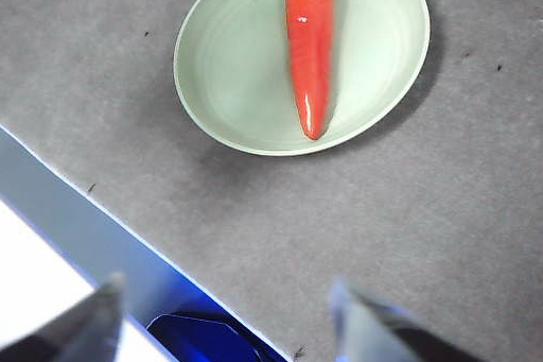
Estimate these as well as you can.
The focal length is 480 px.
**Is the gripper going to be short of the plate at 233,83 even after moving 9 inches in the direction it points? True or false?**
true

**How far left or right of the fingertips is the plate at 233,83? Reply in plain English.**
Estimate: 0.1 inches right.

